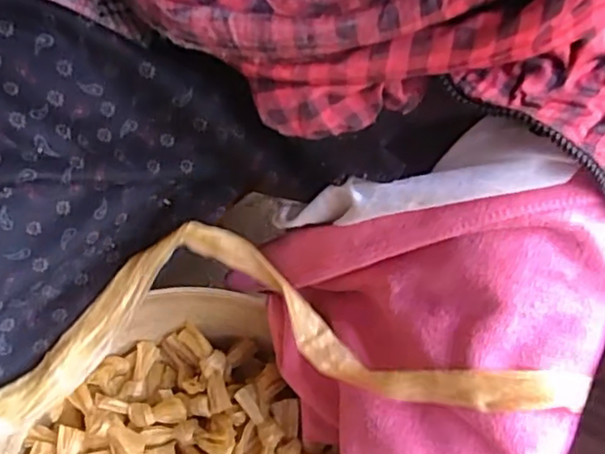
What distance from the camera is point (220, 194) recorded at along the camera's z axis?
1.265 feet

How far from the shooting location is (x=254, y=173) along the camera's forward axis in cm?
36.7

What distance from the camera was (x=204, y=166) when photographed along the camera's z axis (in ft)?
1.195

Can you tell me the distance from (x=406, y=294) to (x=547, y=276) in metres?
0.074

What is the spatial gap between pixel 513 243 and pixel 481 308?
0.037 metres

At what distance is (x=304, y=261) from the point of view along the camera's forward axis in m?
0.401

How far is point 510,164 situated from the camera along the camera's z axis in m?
0.332

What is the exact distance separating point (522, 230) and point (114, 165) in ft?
0.706

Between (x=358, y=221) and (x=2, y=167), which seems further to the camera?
(x=358, y=221)

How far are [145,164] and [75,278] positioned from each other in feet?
0.239

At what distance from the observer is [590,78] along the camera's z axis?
13.32 inches

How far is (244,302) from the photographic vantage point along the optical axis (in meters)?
0.441

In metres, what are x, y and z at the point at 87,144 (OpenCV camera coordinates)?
(-0.112, -0.040, 0.328)

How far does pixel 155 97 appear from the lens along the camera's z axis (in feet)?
1.107

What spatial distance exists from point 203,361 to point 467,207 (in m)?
0.224

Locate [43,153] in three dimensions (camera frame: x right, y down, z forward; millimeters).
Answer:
(-131, -35, 315)

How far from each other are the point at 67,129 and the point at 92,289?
8.4cm

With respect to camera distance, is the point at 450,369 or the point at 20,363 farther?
the point at 450,369

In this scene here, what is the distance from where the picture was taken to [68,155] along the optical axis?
32.2cm

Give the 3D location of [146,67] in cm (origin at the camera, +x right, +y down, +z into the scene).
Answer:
(-8.0, -7.6, 33.0)
